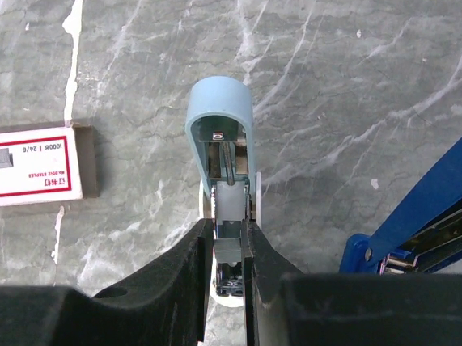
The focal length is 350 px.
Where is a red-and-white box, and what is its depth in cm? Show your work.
Position in the image: (42, 178)
Endpoints: (18, 131), (25, 203)
Span in pixels = √((25 - 18)² + (203 - 131)²) = 72 px
True span ≈ 3.6 cm
Distance from the camera = focal length · true span / span in pixels = 350 · 3.6 / 72 = 17.5 cm
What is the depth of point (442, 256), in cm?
12.5
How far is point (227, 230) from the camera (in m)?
0.161
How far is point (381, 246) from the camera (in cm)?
14.2
